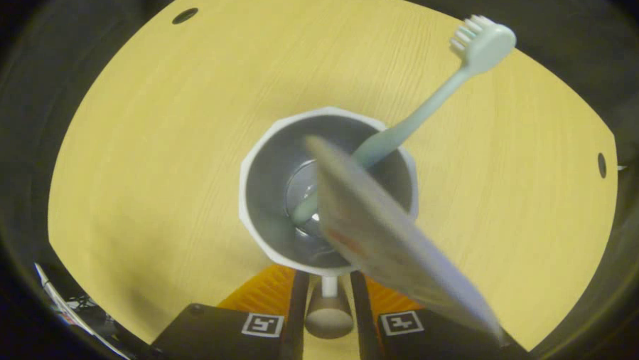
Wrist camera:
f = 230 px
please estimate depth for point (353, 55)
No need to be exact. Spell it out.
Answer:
two hundred ten millimetres
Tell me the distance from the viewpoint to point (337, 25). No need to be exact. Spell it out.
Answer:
two hundred twenty millimetres
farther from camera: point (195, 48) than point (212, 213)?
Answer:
yes
